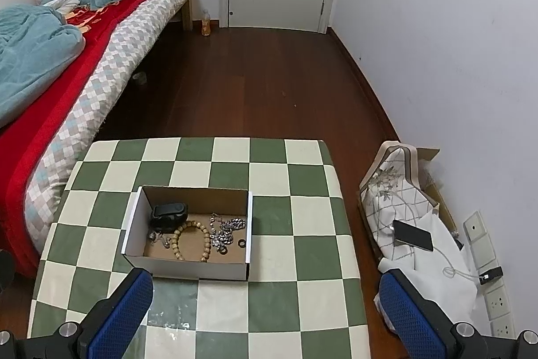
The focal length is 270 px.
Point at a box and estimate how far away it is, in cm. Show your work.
Location: (202, 198)
Edges: (185, 278), (188, 187)
Apparent size = √((188 − 185)² + (278 − 187)²) = 91 px
Real size ≈ 14.0 cm
Depth = focal length × real size ÷ apparent size = 270 × 14.0 ÷ 91 = 41.5 cm
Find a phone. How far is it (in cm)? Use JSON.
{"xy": [404, 232], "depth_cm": 74.8}
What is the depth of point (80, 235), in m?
0.41
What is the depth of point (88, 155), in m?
0.53
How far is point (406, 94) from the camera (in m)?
1.11
